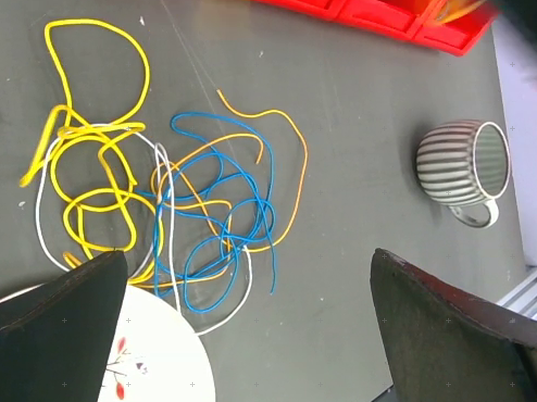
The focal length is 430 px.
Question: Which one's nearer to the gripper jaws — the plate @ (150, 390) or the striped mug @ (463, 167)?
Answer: plate

